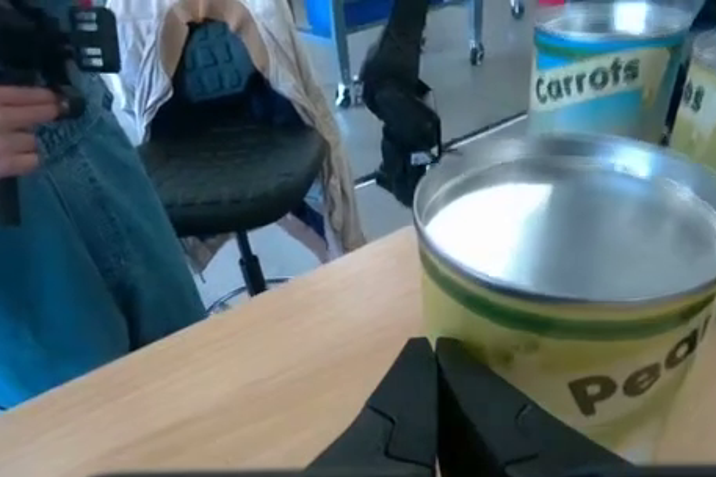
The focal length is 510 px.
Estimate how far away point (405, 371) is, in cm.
8.5
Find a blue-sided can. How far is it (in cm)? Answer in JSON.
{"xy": [610, 44], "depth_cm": 20.9}
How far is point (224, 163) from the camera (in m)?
1.02
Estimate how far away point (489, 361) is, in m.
0.10
